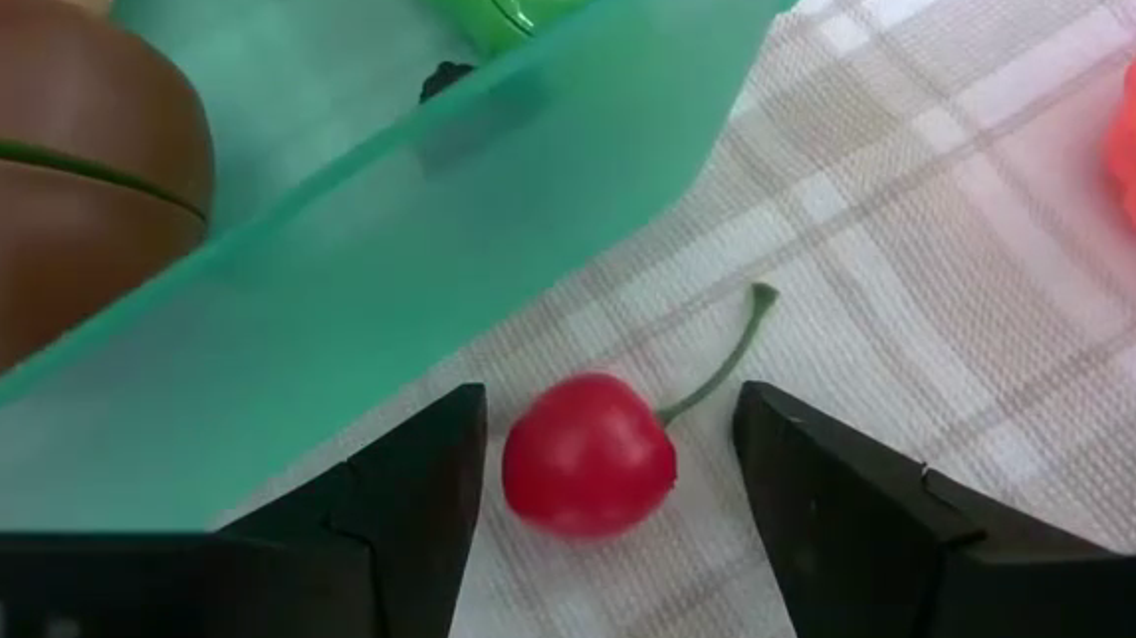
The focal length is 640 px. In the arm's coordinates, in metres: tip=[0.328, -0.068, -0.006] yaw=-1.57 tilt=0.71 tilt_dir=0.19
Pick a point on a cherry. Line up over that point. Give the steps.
Cherry: pixel (589, 452)
Going straight down, the gripper lands at: (618, 413)
Error right in the picture ≈ -0.003 m
Error up in the picture ≈ -0.008 m
Picture right, in the arm's axes = (cos(yaw), sin(yaw)) = (cos(-1.57), sin(-1.57)) = (0.001, -1.000)
Picture up, in the arm's axes = (-sin(yaw), cos(yaw)) = (1.000, 0.001)
Move = error right * picture right + error up * picture up = -0.003 * (0.001, -1.000) + (-0.008) * (1.000, 0.001) = (-0.008, 0.003) m
Goal = tip + move = (0.328, -0.068) + (-0.008, 0.003) = (0.320, -0.065) m
Distance to move = sqrt((-0.008)^2 + 0.003^2) = 0.009 m
Lined up before the move (within 0.02 m)? 0.009 < 0.02, so yes
